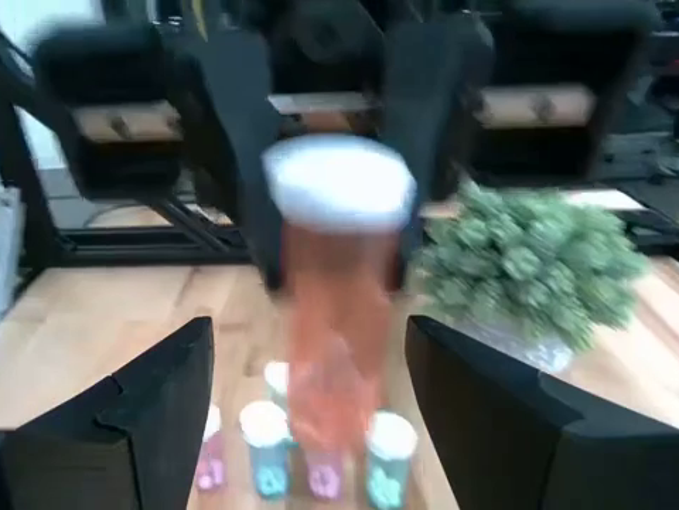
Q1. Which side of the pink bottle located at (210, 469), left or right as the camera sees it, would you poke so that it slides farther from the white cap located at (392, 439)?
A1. right

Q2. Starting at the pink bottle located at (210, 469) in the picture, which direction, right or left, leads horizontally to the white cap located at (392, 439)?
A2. right

